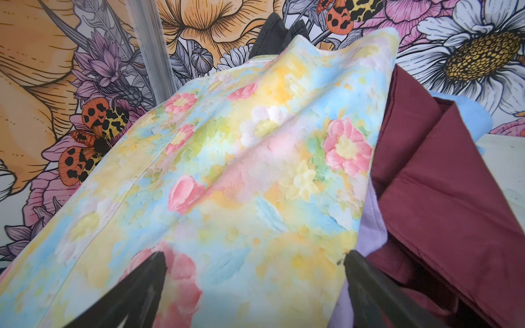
Q: Would shoving the cloth at (x=370, y=227) leftward bring it closer to the middle of the picture?
A: yes
Q: Say the cloth at (x=370, y=227) is blown leftward. Does it drift toward the middle or the edge of the image?
A: the middle
